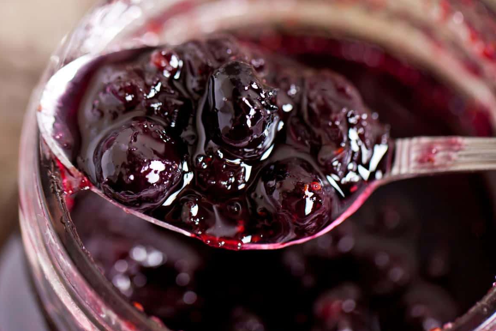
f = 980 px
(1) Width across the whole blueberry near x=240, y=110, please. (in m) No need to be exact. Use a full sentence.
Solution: The true width of the whole blueberry near x=240, y=110 is 0.01 m.
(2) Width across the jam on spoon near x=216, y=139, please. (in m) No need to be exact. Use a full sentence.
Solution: The true width of the jam on spoon near x=216, y=139 is 0.03 m.
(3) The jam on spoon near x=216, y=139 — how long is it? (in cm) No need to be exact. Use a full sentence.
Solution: The longest visible dimension of the jam on spoon near x=216, y=139 is 5 cm.
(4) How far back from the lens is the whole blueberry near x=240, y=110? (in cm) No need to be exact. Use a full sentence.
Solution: Along the camera's viewing axis, the whole blueberry near x=240, y=110 is 13 cm out.
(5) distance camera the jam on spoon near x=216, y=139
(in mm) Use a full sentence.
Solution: The jam on spoon near x=216, y=139 appears at a camera distance of 132 mm.
